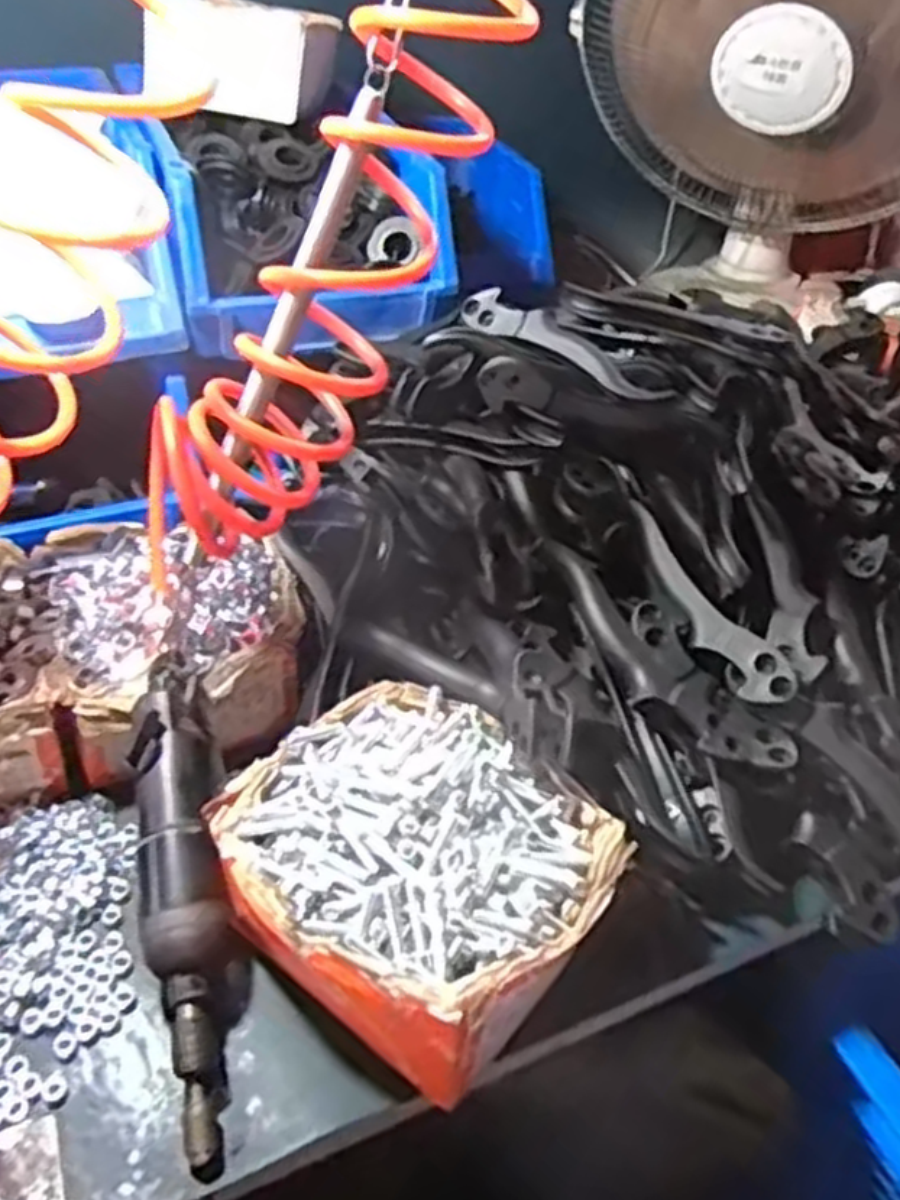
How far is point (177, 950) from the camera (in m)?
0.452
